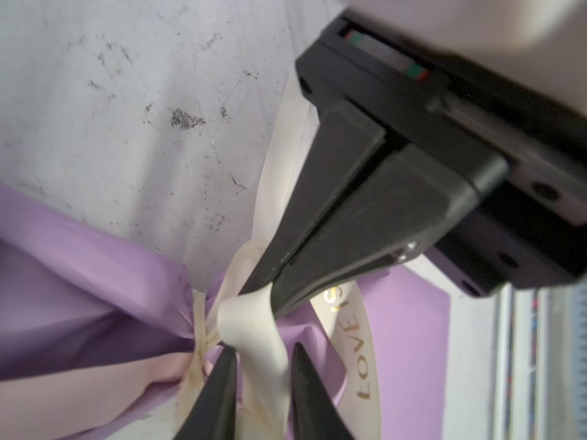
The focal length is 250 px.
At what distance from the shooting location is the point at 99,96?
177mm

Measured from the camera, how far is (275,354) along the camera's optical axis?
86 mm

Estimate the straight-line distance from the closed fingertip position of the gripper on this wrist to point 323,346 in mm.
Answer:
41

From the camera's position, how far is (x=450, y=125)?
6.9cm

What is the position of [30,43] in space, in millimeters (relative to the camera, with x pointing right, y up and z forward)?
(-199, 125, 165)

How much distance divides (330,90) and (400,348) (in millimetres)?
142

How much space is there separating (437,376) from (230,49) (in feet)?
0.926

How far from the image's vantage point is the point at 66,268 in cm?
9.7

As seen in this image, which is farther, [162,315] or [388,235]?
[162,315]

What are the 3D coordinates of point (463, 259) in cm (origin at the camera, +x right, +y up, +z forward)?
(6.4, -1.4, 10.3)

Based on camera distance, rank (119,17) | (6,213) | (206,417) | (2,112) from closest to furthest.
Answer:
(206,417) < (6,213) < (2,112) < (119,17)

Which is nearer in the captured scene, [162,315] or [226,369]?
[226,369]

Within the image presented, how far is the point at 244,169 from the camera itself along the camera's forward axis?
20.6cm

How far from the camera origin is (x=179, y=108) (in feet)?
0.639

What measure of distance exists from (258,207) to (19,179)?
0.562 ft

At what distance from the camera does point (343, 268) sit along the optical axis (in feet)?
0.257

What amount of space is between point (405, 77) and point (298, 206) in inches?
1.86

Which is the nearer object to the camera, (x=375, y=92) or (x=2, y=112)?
(x=375, y=92)

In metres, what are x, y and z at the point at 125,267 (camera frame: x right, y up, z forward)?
(-0.084, -0.022, 0.115)

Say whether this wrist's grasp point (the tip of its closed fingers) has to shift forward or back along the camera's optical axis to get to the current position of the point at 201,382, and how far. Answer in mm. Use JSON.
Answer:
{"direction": "forward", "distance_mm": 25}

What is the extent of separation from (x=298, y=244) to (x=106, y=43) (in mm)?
228

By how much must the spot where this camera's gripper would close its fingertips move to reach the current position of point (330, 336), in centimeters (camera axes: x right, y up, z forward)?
(2.9, -0.3, 3.1)

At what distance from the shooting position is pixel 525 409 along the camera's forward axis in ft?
0.878

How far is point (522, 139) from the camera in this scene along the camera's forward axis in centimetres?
6.7

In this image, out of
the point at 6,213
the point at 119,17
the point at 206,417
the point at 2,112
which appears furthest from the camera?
the point at 119,17

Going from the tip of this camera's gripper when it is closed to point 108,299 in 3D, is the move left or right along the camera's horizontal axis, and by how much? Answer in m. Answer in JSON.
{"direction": "left", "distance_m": 0.073}

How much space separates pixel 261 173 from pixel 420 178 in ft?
0.514
